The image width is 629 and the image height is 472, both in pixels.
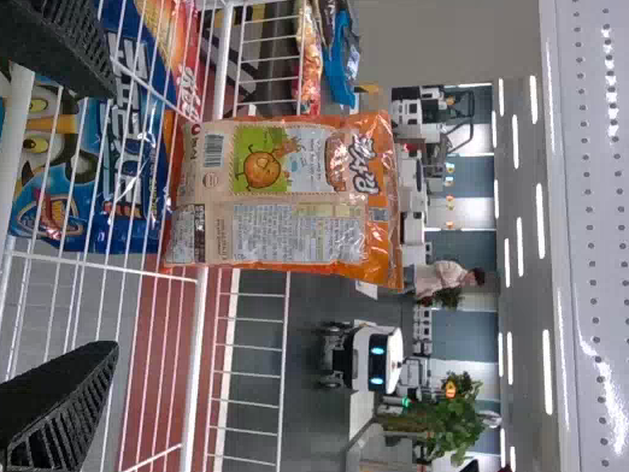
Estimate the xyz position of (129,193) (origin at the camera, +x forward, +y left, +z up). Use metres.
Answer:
(0.460, 0.181, 0.042)

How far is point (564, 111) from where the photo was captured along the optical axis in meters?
0.435

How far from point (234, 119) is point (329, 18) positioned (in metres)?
1.169

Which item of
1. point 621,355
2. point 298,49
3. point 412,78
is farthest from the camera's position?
point 412,78

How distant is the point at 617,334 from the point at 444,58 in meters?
2.019

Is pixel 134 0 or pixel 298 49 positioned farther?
pixel 298 49

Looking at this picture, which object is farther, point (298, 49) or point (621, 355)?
point (298, 49)

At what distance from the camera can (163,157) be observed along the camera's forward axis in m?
0.465

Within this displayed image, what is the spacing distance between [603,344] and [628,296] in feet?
0.149

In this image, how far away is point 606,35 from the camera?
17.27 inches

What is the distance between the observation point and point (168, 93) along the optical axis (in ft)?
1.536

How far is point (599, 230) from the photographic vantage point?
1.345ft

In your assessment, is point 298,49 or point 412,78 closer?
point 298,49

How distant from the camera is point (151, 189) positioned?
46.9 cm

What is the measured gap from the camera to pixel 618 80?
429 millimetres

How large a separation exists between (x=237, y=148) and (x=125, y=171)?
0.122 metres

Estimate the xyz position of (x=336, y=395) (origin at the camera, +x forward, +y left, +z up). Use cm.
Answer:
(496.7, -22.7, -165.0)

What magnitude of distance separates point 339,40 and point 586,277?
1395 millimetres

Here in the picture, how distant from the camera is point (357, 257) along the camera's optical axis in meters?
0.412

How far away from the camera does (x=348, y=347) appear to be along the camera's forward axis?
439.3cm

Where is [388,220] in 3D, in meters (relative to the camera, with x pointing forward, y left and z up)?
(0.418, -0.065, 0.013)

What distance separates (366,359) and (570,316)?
155.47 inches

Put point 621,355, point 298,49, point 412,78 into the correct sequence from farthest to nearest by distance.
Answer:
point 412,78
point 298,49
point 621,355
